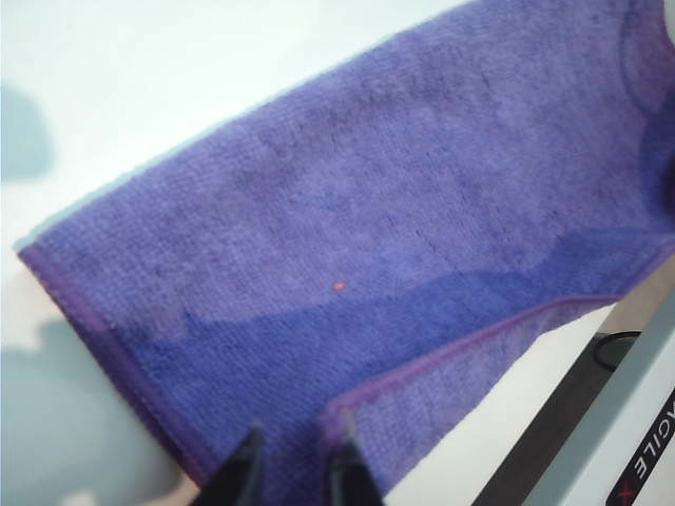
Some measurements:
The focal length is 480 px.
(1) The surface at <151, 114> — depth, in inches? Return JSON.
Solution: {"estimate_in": 5.9}
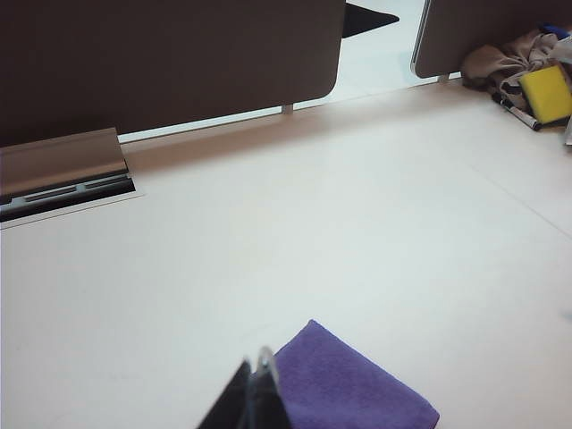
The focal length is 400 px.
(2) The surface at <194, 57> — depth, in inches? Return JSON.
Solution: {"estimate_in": 25.2}
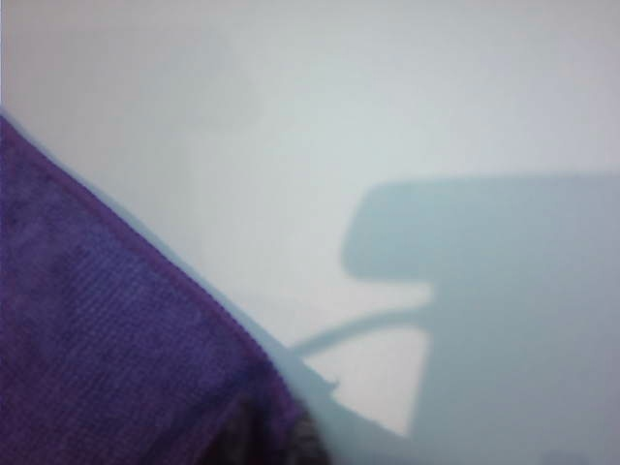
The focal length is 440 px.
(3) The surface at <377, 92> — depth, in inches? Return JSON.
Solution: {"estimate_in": 4.7}
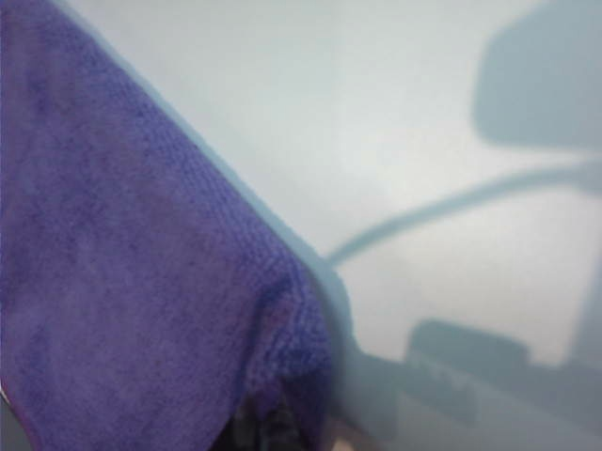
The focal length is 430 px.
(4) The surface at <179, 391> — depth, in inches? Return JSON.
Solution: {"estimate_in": 6.0}
